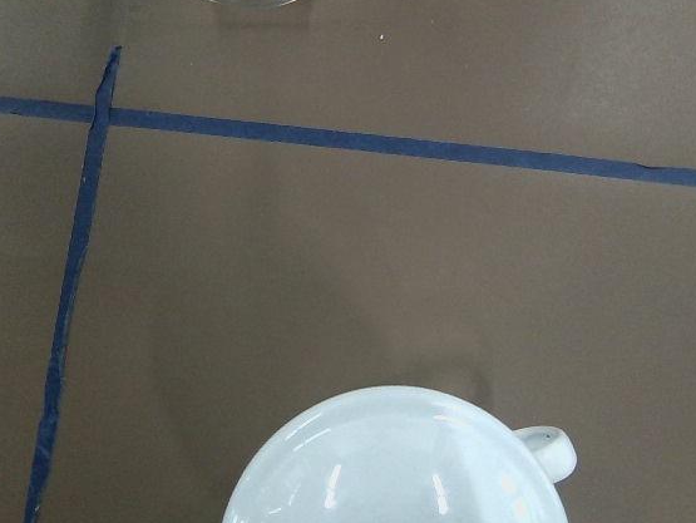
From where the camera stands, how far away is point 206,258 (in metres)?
0.31

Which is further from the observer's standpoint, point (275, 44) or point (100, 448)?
point (275, 44)

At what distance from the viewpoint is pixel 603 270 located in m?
0.31

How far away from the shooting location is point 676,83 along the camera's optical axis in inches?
12.53

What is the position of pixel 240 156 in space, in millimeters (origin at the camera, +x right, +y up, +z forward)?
(-58, 57, 317)

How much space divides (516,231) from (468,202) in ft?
0.10

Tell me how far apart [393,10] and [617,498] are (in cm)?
28.6

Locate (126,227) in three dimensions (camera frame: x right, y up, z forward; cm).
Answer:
(-11.8, 1.8, 31.3)

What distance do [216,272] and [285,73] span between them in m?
0.12

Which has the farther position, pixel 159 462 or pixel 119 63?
pixel 119 63

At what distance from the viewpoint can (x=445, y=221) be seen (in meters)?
0.31

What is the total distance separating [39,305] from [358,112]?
19.8 centimetres

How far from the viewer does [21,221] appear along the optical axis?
0.32 m

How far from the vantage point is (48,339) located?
0.31 meters

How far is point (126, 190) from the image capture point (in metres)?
0.32

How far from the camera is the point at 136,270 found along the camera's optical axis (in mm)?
311

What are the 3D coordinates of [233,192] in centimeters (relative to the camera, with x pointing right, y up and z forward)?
(-6.1, 3.7, 31.5)

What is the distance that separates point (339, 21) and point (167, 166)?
0.12 m

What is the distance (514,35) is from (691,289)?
0.17 metres

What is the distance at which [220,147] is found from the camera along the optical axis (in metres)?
0.32

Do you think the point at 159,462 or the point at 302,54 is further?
the point at 302,54
